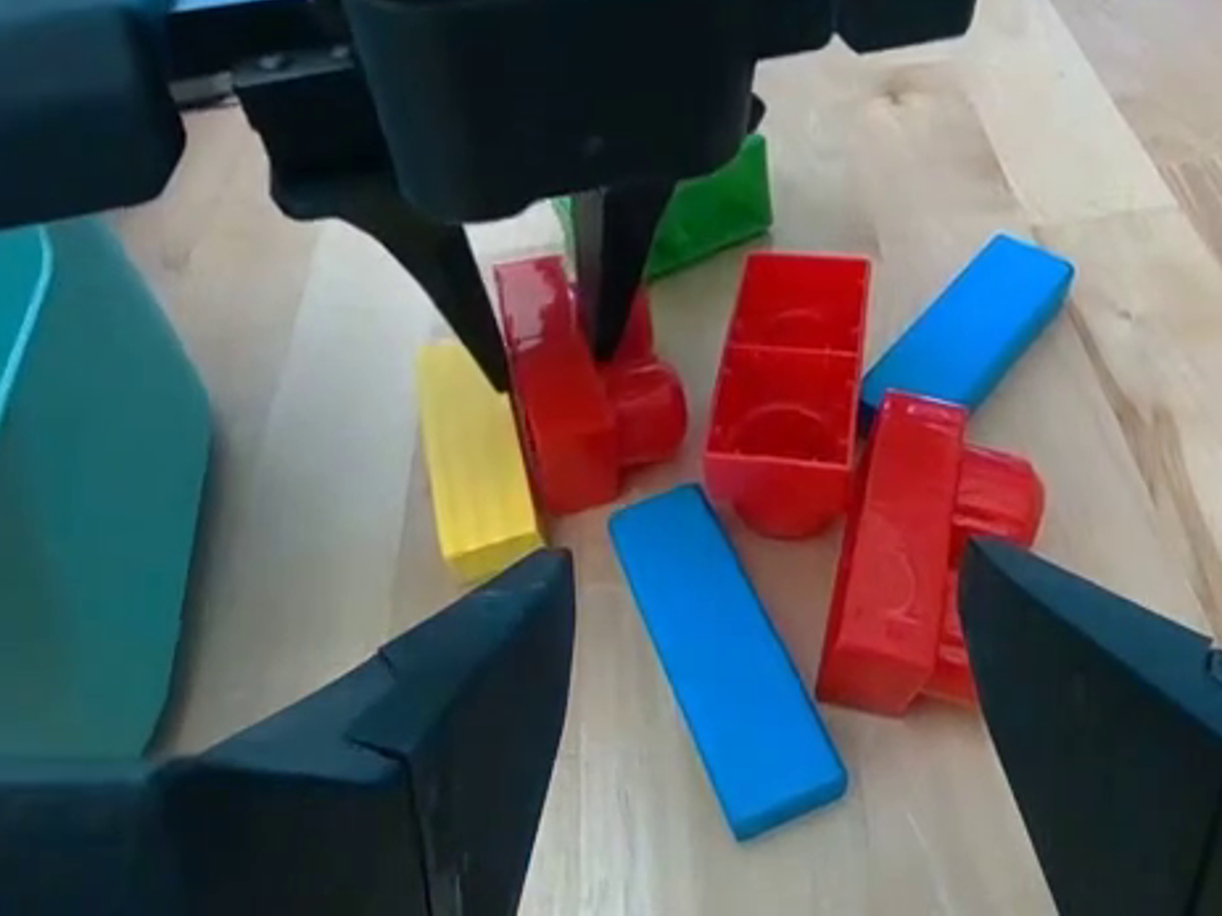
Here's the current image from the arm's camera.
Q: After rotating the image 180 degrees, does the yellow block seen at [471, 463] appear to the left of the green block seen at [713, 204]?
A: no
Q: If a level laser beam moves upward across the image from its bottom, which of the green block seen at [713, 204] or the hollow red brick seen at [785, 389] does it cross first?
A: the hollow red brick
